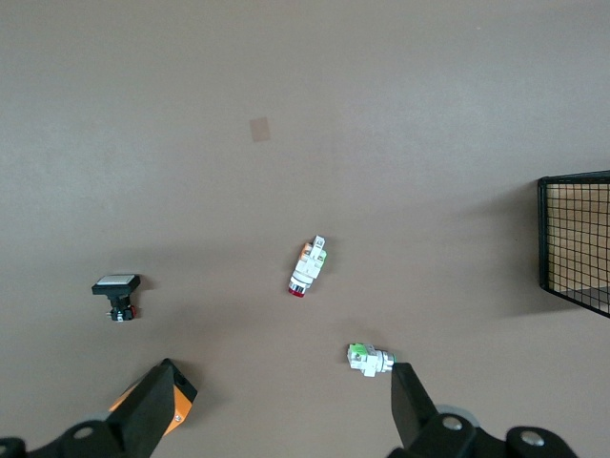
Along the camera's viewing axis, the white cap @ (116, 291) is 471 millimetres out.
By my estimate, the red button @ (307, 268) is 471 millimetres from the camera.
The distance from the camera to the surface at (246, 271) is 506 millimetres.
